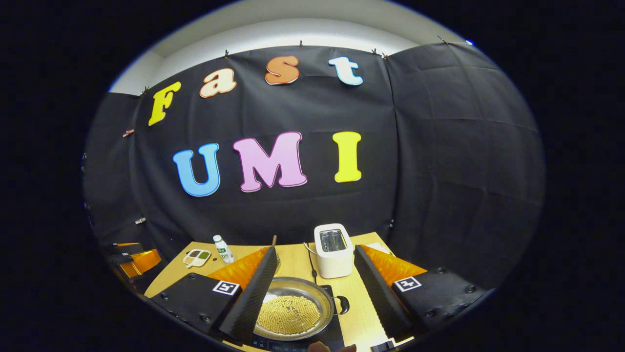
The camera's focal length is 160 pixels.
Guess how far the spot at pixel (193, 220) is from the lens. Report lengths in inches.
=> ~30.4 in
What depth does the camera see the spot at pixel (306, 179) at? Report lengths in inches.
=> ~34.4 in
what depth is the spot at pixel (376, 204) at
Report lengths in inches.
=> ~38.2 in
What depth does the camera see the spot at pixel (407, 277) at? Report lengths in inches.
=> ~2.8 in
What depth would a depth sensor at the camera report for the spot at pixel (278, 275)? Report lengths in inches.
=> ~21.5 in
